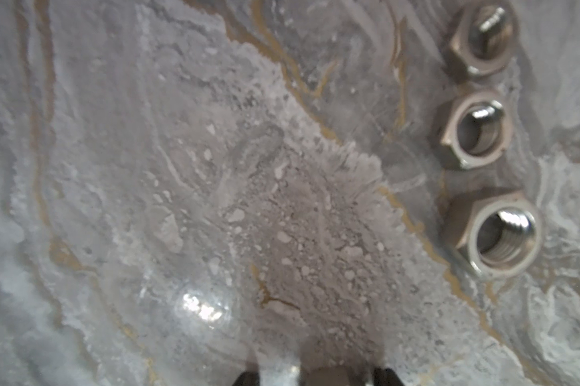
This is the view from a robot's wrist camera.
i want the small silver nut located at <484, 39> where the shiny nut located at <476, 117> is. how far left/right, up/down and forward/back in camera terms?
Answer: 0 millimetres to the left; 19 millimetres down; 3 millimetres forward
The shiny nut located at <476, 117> narrower than 40 millimetres?
Answer: yes
